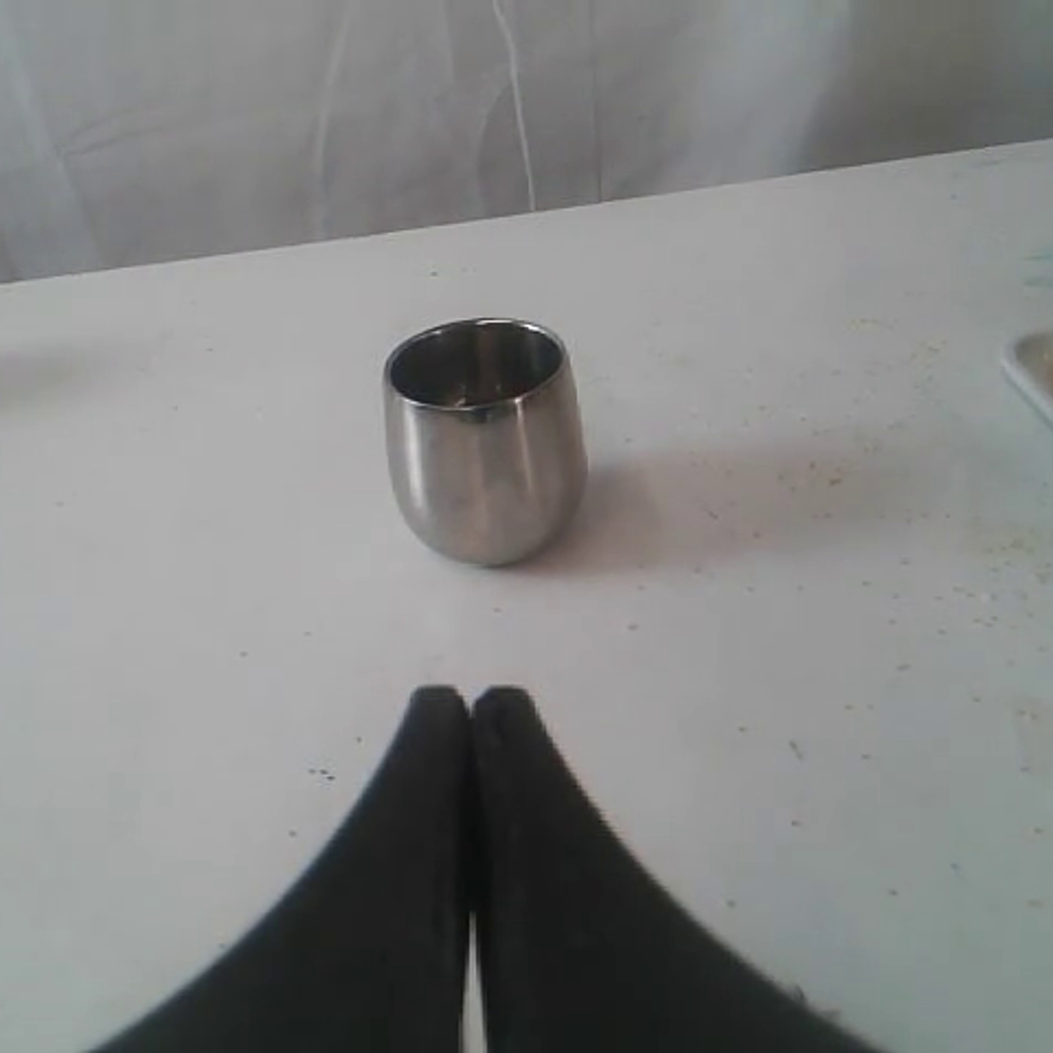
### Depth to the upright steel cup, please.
about 361 mm

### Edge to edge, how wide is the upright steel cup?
about 70 mm

